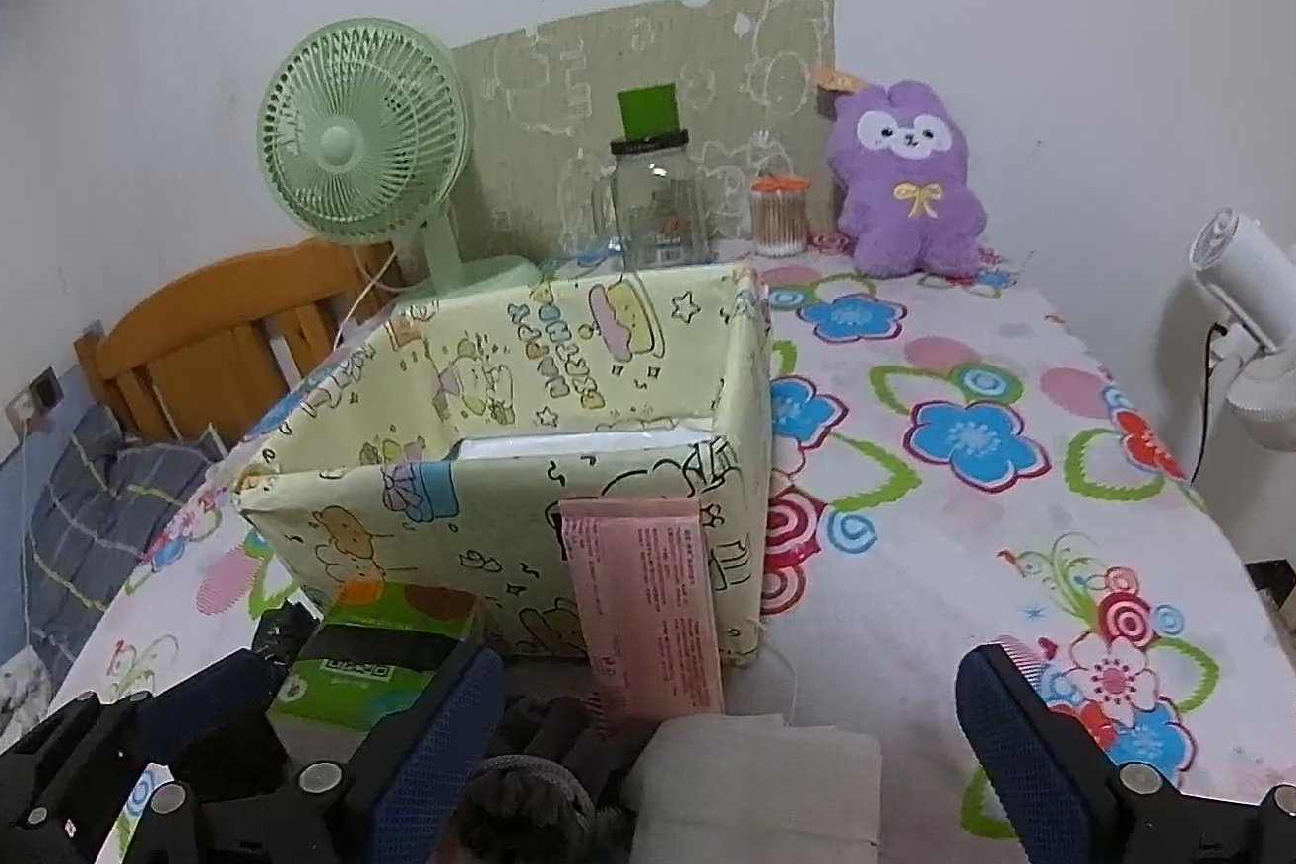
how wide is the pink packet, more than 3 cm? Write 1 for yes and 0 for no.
1

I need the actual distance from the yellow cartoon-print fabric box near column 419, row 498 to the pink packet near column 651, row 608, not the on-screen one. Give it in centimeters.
Somewhere around 7.9 cm.

